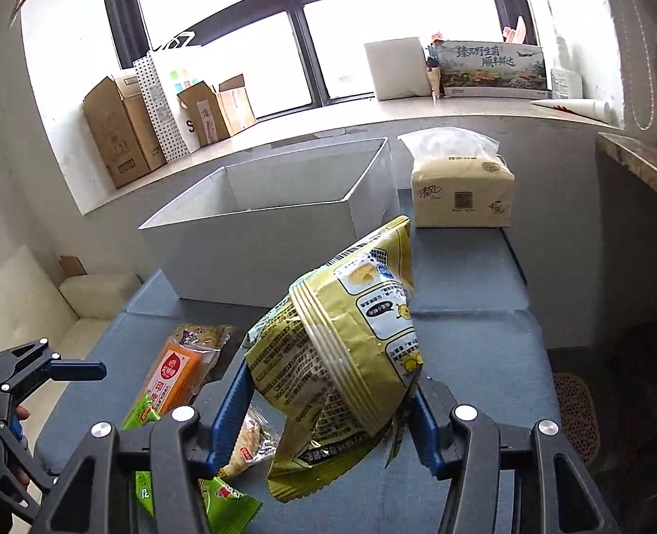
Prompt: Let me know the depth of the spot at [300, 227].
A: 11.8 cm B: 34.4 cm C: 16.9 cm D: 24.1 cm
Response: D

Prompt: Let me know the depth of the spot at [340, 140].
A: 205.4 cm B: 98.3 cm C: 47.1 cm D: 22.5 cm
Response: C

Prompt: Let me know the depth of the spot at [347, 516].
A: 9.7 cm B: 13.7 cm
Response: B

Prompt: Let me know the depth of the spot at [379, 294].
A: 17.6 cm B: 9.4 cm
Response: B

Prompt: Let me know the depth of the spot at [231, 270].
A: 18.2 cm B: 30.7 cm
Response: B

